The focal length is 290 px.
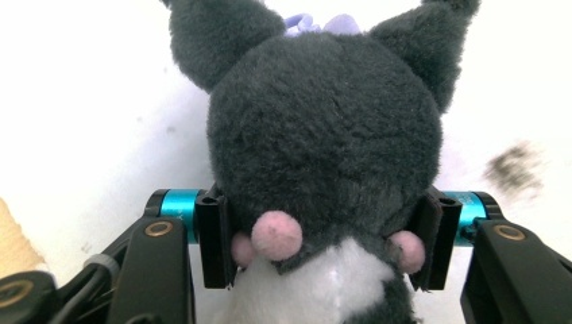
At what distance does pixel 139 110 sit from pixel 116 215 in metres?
0.05

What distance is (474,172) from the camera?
133 millimetres

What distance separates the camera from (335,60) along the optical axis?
0.214 ft

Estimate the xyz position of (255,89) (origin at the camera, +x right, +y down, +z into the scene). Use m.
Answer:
(-0.007, -0.016, 0.066)

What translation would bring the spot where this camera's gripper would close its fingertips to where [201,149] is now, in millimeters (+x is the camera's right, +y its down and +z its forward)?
(-49, -13, 23)

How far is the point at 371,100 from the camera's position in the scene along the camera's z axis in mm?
63

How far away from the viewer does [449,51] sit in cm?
7.3

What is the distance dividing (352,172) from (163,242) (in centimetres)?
4.3

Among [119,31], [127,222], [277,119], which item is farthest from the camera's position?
[119,31]

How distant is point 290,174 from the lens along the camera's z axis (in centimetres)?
6.3

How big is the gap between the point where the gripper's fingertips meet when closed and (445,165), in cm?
6.7

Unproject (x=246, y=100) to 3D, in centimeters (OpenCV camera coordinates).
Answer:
(-0.9, -1.4, 6.7)

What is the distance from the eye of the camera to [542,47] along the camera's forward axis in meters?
0.15

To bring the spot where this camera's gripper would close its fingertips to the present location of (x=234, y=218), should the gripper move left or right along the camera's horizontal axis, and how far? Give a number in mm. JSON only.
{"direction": "left", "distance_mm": 23}

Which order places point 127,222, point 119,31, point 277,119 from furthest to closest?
point 119,31
point 127,222
point 277,119

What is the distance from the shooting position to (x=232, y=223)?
7.8cm

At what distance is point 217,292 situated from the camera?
0.350 ft

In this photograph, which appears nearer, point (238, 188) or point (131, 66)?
point (238, 188)

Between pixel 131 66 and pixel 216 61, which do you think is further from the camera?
pixel 131 66

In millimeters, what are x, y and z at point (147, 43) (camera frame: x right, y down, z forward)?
(-71, -60, 149)

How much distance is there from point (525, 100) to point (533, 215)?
0.181 ft

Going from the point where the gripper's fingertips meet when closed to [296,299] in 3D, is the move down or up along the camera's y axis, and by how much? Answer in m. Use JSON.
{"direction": "down", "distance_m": 0.018}

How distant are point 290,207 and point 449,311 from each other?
0.309 feet

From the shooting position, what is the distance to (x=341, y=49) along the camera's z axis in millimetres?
66

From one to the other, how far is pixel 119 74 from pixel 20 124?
5.1cm

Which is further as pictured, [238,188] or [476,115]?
[476,115]

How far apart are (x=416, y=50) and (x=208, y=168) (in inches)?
3.81
